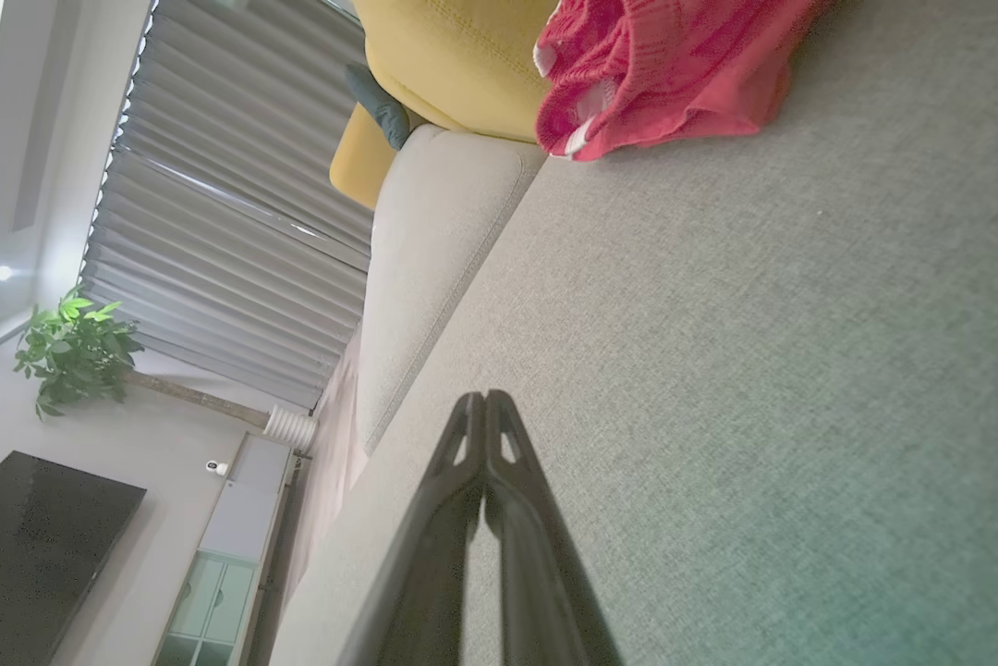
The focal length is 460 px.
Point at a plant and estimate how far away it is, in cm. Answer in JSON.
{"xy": [72, 347], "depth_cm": 285.2}
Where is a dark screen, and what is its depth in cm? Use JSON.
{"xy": [0, 547], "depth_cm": 201.0}
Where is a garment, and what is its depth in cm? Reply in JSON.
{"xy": [664, 64], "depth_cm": 16.6}
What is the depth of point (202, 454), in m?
3.190
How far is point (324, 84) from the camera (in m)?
3.178
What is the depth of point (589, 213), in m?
0.263
